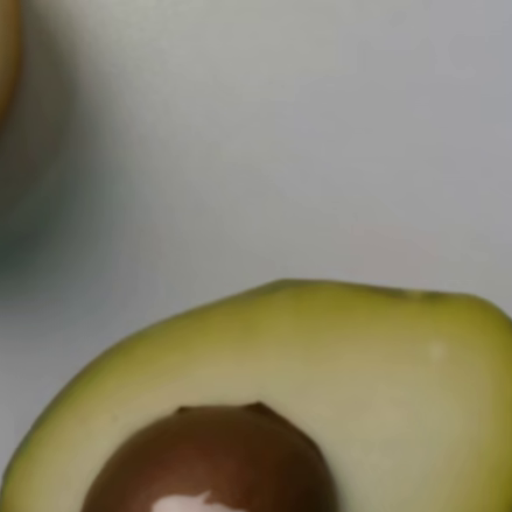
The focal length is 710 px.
(1) How far sideways must you move the gripper to be aligned with the halved avocado seen at (x=275, y=420)?
Solution: right by 0.01 m
(2) How far away does the halved avocado seen at (x=275, y=420) sit from the point where this was shot?
Solution: around 0.10 m
